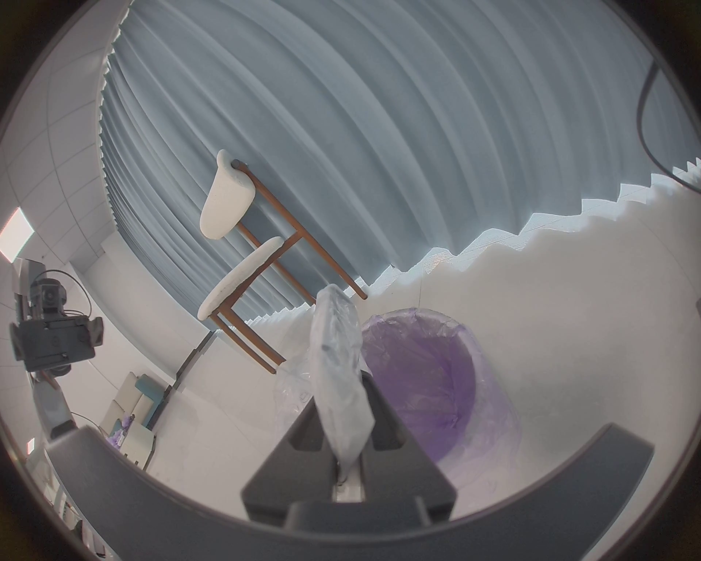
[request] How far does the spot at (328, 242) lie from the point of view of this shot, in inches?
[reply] ~28.6 in
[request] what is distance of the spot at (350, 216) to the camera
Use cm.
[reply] ~66.6 cm
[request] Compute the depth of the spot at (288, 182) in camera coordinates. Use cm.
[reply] ~60.2 cm
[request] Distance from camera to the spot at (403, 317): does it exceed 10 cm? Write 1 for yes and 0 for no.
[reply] 1
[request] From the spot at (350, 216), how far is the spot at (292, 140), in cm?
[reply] ~33.9 cm
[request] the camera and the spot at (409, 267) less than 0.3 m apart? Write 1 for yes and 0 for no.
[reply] 0
